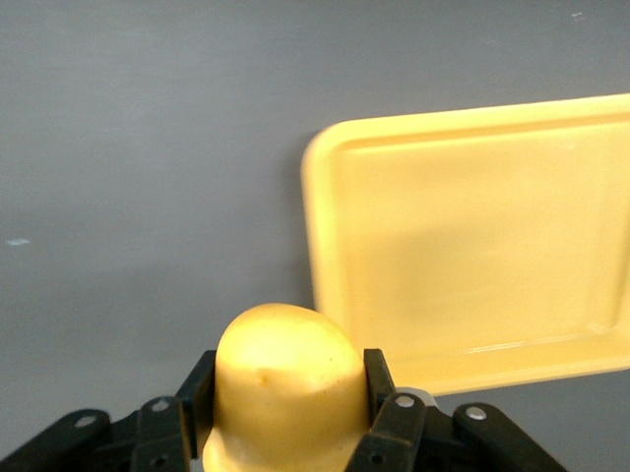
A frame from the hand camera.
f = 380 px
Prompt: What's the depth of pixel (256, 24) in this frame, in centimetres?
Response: 28.3 cm

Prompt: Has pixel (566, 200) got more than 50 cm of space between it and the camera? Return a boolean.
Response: false

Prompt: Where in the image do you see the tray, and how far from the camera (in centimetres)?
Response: (325, 246), 31.5 cm

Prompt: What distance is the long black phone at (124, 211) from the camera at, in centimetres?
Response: not in this picture

